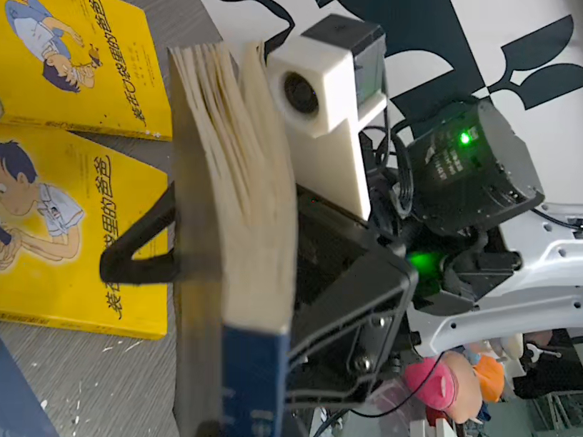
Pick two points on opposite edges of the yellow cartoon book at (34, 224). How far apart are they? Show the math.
Real span ≈ 13.8 cm
Edge pixels: (22, 321), (46, 128)
Apparent span = √((46 − 22)² + (321 − 128)²) = 194 px
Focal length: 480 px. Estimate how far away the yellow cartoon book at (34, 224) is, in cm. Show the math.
Depth = focal length × real span ÷ apparent span = 480 × 13.8 ÷ 194 = 34.1 cm
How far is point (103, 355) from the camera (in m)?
0.37
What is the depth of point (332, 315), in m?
0.19
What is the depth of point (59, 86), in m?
0.39
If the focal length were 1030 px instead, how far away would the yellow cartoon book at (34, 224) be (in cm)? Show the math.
Depth = focal length × real span ÷ apparent span = 1030 × 13.8 ÷ 194 = 73.3 cm
